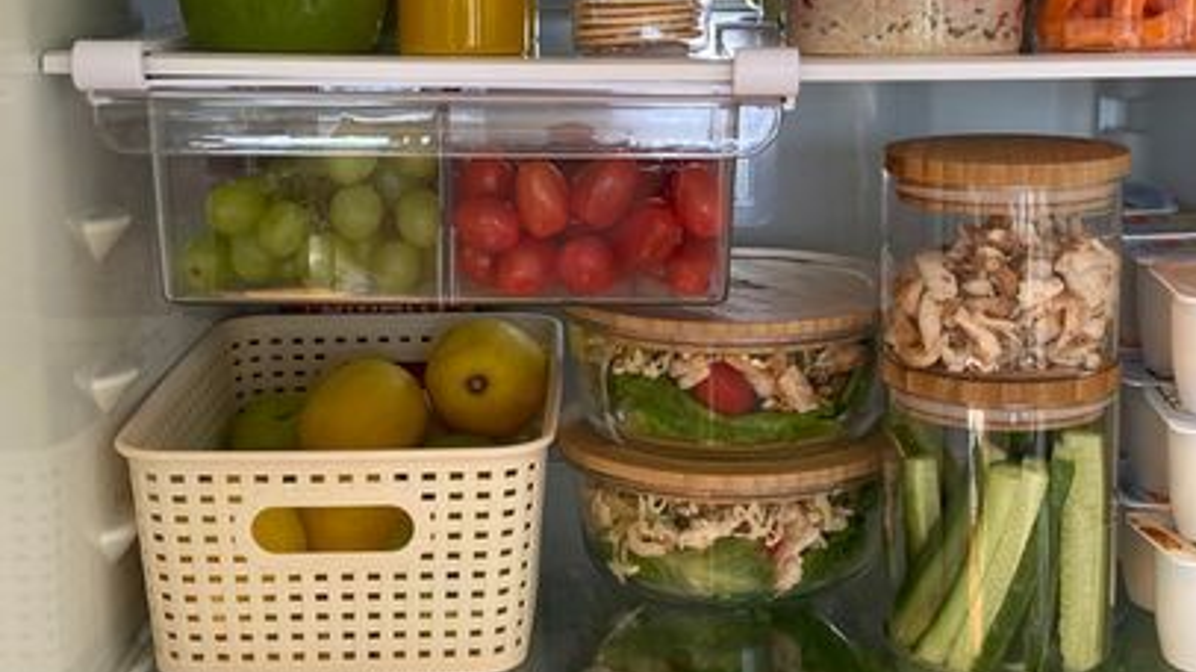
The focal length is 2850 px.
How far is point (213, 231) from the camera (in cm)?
118.1
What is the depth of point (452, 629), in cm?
121.3
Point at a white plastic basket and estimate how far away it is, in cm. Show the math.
Location: (328, 590)
Endpoints: (116, 443), (534, 573)
Span in pixels = sqrt((534 - 116)^2 + (573 - 443)^2) = 438 px
Actual span: about 18.6 cm
Depth = focal length * actual span / span in pixels = 2850 * 18.6 / 438 = 121.0 cm
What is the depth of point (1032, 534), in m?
1.213
